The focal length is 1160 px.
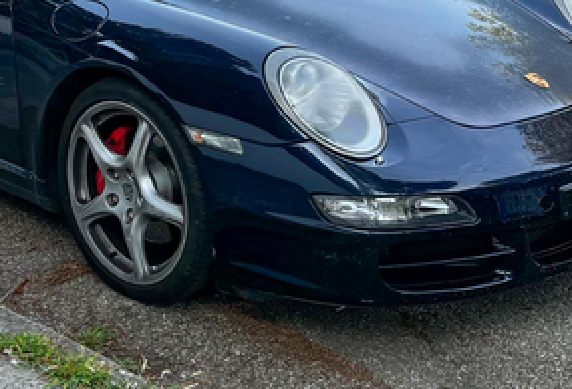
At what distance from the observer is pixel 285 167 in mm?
2946

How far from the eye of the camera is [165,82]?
3.12 m

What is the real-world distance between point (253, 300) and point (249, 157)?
0.46 meters

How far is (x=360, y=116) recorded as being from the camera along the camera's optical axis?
3.03 m

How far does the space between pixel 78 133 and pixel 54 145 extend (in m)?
0.18

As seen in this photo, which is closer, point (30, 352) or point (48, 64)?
point (30, 352)

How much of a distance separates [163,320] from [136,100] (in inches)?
25.1

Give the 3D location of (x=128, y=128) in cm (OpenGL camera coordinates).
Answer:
(-46, 19, -333)

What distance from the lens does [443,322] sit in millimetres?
3360

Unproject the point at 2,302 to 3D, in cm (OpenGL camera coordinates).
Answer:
(-84, -32, -345)

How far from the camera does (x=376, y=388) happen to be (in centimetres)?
299

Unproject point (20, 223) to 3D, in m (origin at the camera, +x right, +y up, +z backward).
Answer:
(-0.94, -0.10, -4.08)

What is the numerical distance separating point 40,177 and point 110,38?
59 cm

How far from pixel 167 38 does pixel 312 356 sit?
0.95 meters

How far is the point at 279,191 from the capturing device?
9.71ft

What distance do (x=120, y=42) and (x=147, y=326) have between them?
0.81 metres

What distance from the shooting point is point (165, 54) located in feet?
10.3

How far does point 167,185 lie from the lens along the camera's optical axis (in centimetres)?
326

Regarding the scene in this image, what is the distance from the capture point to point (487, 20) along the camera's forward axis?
372cm
